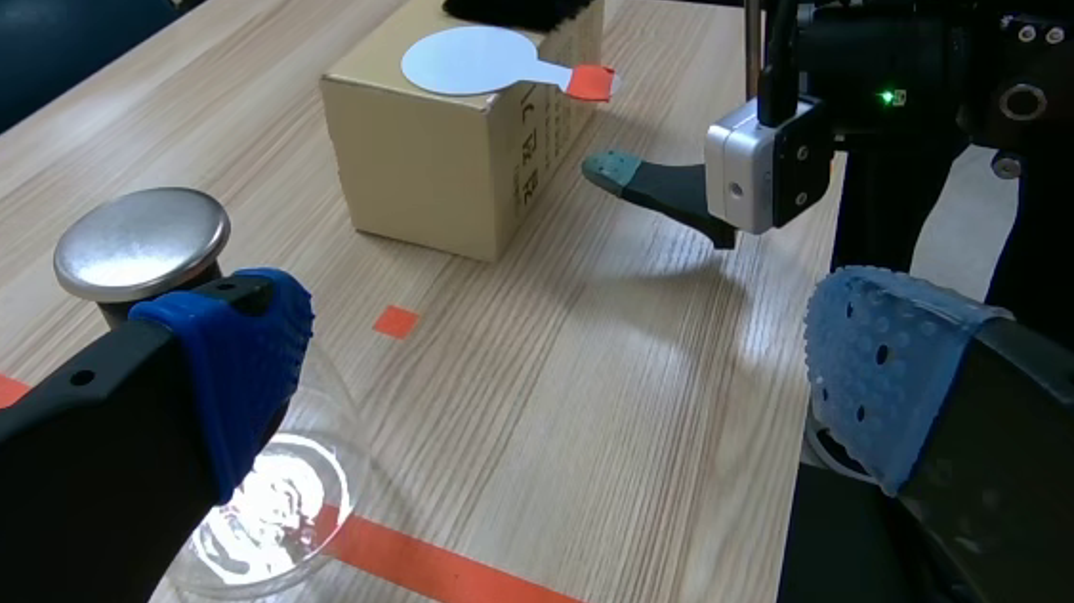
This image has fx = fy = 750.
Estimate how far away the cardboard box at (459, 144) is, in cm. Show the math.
Physical size ≈ 13.1 cm
Edge pixels: (376, 29), (518, 225)
Apparent size = sqrt((518 - 376)^2 + (225 - 29)^2) = 242 px
Depth = focal length * physical size / apparent size = 750 * 13.1 / 242 = 40.6 cm
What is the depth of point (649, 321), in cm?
37.7
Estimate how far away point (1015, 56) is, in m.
0.28
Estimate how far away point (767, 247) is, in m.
0.41
